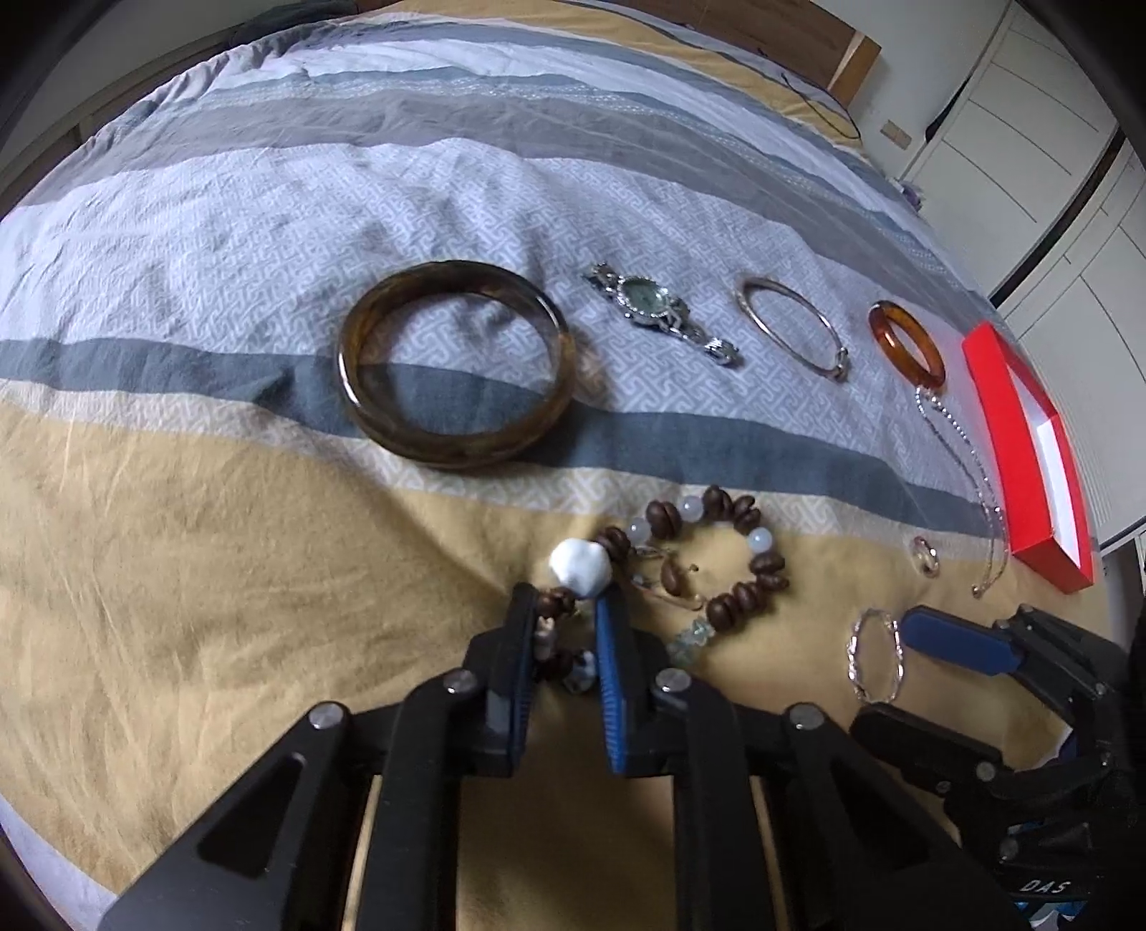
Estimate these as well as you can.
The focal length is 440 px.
| breadth of the large white bead at 579,563 | 1.6 centimeters |
| the large white bead at 579,563 → the striped bedspread at 216,561 length | 9.3 centimeters |
| the striped bedspread observed depth | 8.3 centimeters |
